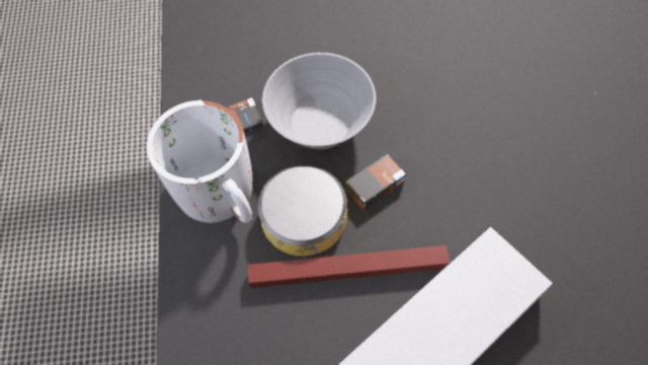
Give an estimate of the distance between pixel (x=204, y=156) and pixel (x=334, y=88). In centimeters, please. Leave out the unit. 15.9
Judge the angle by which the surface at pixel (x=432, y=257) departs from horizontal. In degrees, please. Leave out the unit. 0
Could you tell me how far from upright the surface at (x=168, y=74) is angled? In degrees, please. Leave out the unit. 90
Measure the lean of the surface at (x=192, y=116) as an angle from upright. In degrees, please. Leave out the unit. 0
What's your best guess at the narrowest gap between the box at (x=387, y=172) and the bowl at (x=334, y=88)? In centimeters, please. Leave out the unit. 3.4
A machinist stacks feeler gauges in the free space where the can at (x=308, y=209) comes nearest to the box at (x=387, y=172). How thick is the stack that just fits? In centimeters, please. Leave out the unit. 0.9
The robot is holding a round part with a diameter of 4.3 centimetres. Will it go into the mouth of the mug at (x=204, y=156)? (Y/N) Y
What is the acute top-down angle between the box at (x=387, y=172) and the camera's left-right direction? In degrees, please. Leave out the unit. 36
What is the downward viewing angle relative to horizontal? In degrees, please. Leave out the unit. 62
